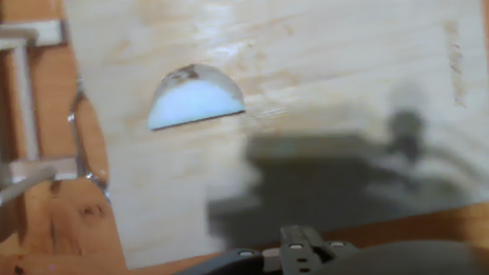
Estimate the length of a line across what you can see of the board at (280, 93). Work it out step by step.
True size ≈ 32.6 cm
Edges: (102, 127), (487, 54)
Size in the image = √((487 − 102)² + (127 − 54)²) = 392 px
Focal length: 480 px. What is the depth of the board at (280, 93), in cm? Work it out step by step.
Distance from the camera = focal length × true size / size in the image = 480 × 32.6 / 392 = 39.9 cm
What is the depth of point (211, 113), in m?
0.368
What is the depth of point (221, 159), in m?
0.413
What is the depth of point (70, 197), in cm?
44.0
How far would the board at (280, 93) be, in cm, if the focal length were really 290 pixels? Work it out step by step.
Distance from the camera = focal length × true size / size in the image = 290 × 32.6 / 392 = 24.1 cm
